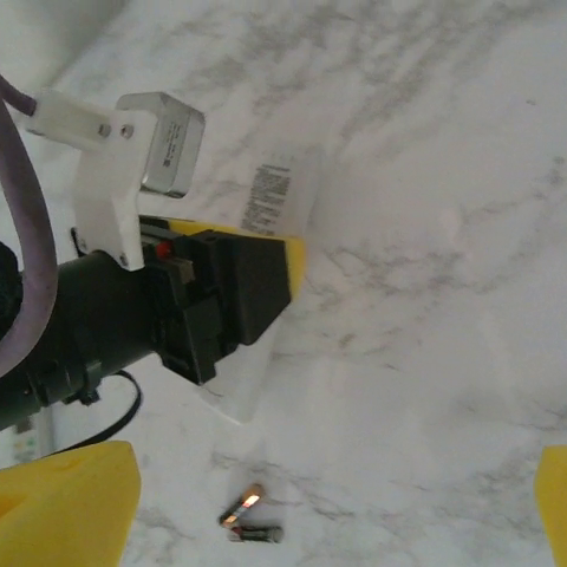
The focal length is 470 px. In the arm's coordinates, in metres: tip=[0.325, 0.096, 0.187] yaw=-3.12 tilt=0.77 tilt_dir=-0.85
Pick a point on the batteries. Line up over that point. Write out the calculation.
Batteries: at (242, 507)
Spot straight below the gripper: (518, 394)
Gap right in the image ≈ -0.182 m
Gap up in the image ≈ -0.086 m
Image right, in the arm's axes = (cos(yaw), sin(yaw)) = (cos(-3.12), sin(-3.12)) = (-1.000, -0.022)
Image up, in the arm's axes = (-sin(yaw), cos(yaw)) = (0.022, -1.000)
Move = gap right * image right + gap up * image up = -0.182 * (-1.000, -0.022) + (-0.086) * (0.022, -1.000) = (0.180, 0.090) m
Target = tip + move = (0.325, 0.096) + (0.180, 0.090) = (0.505, 0.186) m
Length of the move = sqrt(0.180^2 + 0.090^2) = 0.201 m
Lined up before the move (within 0.02 m)? 0.201 >= 0.02, so no
